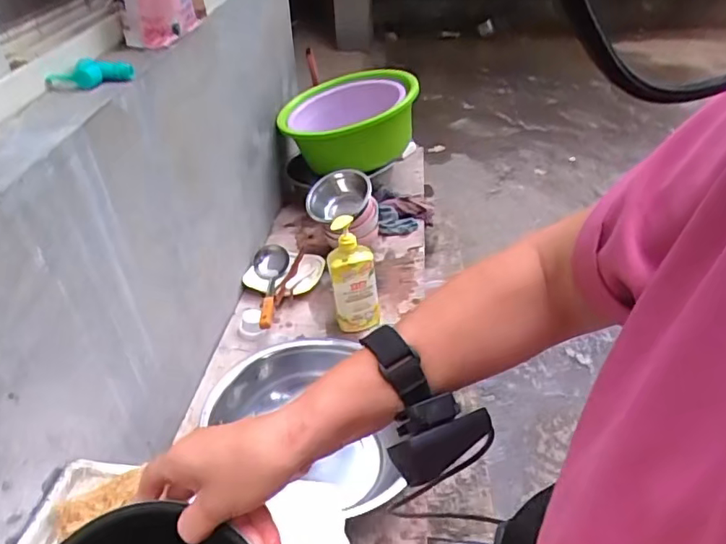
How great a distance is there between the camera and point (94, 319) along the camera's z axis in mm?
707

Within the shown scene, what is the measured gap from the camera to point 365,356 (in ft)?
1.220

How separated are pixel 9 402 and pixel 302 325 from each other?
2.461 feet

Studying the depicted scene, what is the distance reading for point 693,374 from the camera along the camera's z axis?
0.228m

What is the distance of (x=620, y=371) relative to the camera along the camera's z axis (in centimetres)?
29.4

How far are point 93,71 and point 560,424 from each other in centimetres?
154.3

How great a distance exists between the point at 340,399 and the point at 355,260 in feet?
2.680

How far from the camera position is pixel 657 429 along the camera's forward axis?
0.238 metres

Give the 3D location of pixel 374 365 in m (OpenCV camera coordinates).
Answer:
(0.008, 0.063, 0.368)

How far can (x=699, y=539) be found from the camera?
211mm

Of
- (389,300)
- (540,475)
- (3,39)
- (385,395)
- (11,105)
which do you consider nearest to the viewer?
(385,395)

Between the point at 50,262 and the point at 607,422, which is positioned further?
the point at 50,262

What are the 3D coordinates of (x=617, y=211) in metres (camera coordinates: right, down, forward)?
(0.143, -0.034, 0.309)

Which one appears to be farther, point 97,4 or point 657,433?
point 97,4

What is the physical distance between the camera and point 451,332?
1.220ft

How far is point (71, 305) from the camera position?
2.159ft

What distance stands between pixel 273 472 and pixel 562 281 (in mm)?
227

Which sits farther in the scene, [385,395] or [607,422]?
[385,395]

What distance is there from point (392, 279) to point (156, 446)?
70.2 cm

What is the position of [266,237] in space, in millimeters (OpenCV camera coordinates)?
(-280, -100, 1579)

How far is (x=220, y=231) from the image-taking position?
1.344 metres

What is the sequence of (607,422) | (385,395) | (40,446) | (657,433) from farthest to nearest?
1. (40,446)
2. (385,395)
3. (607,422)
4. (657,433)

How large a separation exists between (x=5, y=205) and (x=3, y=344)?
0.143 meters
